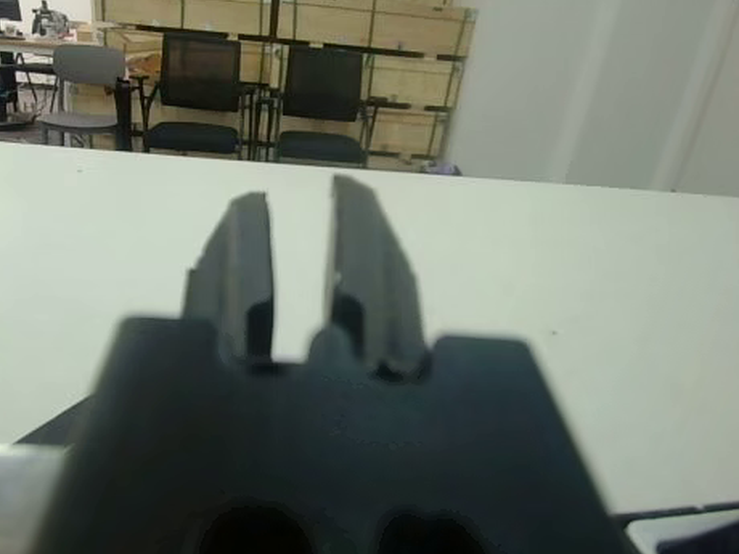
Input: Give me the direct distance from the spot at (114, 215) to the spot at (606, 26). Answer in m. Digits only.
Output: 2.65
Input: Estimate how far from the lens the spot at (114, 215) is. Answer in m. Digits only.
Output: 0.39
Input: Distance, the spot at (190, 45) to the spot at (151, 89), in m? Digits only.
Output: 0.27
